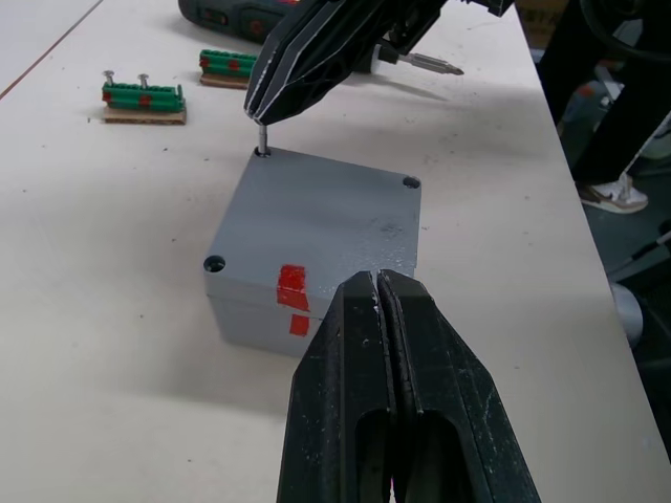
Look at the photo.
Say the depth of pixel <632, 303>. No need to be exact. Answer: 31 centimeters
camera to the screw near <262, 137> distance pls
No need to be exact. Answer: 16 centimeters
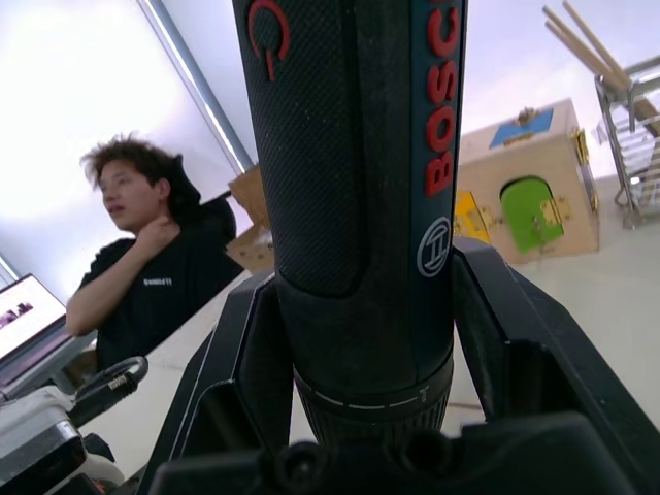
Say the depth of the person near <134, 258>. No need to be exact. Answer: 96 centimeters
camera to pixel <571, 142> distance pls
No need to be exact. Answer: 38 centimeters
